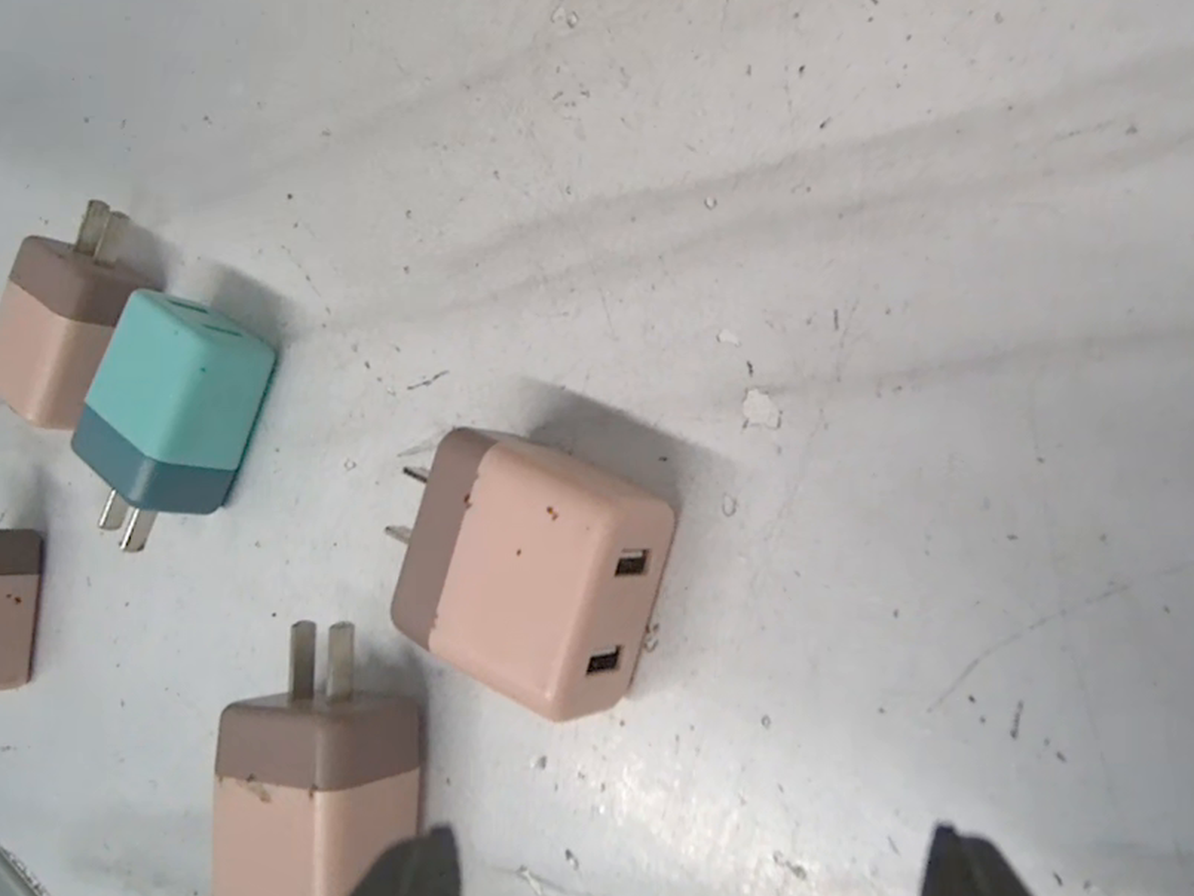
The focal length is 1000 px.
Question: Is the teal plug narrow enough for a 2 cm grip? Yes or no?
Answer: no

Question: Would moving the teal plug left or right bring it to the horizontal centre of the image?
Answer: right

